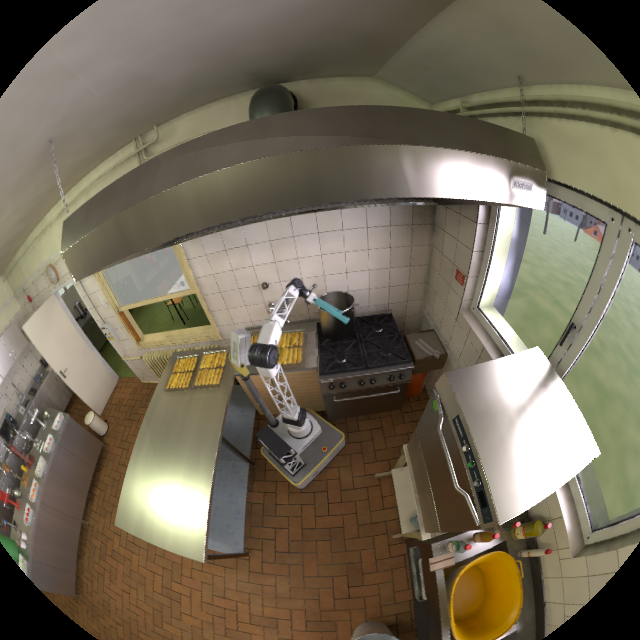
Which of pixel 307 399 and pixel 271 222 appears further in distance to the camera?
pixel 307 399

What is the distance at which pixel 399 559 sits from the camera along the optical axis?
1.131m

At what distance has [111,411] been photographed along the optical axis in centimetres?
256.8

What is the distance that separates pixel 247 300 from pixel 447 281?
1.811 meters

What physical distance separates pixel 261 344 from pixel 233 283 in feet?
3.717

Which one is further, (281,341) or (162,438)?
(281,341)

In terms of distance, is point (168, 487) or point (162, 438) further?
point (162, 438)

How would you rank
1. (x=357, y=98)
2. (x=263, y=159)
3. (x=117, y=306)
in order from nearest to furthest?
(x=263, y=159) < (x=357, y=98) < (x=117, y=306)

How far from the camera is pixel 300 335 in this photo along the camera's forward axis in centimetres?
218.9

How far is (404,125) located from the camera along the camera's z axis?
0.506 meters

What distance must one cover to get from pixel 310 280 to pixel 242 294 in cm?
66.0

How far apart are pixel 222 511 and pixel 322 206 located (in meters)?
2.742

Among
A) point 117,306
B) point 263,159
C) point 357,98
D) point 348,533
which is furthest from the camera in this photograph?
point 117,306

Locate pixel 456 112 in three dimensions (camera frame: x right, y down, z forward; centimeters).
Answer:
(88.3, -134.2, 90.5)

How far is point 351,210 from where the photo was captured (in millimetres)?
1689

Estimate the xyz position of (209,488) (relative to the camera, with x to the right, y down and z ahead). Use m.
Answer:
(-0.742, 1.131, 1.169)

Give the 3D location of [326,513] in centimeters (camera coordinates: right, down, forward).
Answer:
(5.8, 171.5, 158.6)

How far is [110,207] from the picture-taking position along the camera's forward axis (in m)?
0.561

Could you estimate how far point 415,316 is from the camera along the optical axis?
239.2 centimetres

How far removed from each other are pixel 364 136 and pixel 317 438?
214.6 centimetres

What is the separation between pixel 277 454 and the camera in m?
1.453

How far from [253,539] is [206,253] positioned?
2632mm

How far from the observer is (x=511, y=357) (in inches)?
30.17
